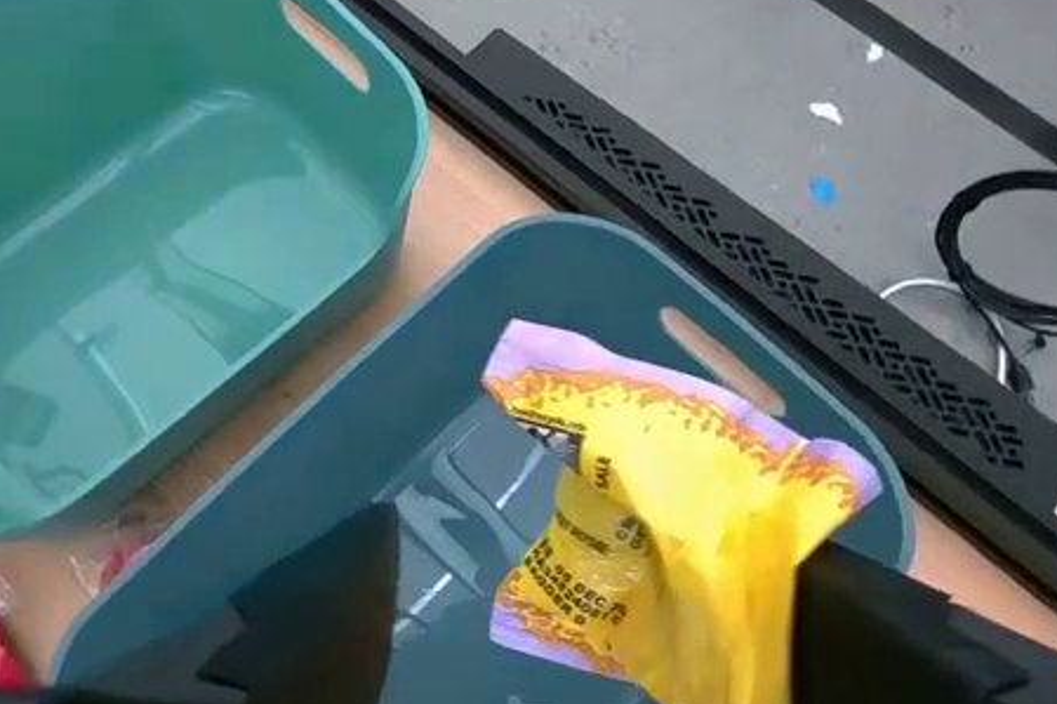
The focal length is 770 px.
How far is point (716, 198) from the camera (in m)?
0.633
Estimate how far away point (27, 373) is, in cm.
28.1
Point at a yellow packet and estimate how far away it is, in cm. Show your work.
Pixel: (646, 599)
Endpoints: (611, 675), (715, 387)
Size in the image = sqrt((715 - 611)^2 + (675 - 387)^2) = 306 px
Actual size: about 4.0 cm
Depth = focal length * actual size / size in the image = 770 * 4.0 / 306 = 10.1 cm
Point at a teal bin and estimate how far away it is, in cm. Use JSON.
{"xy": [71, 203], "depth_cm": 30.2}
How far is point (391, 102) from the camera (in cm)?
24.8
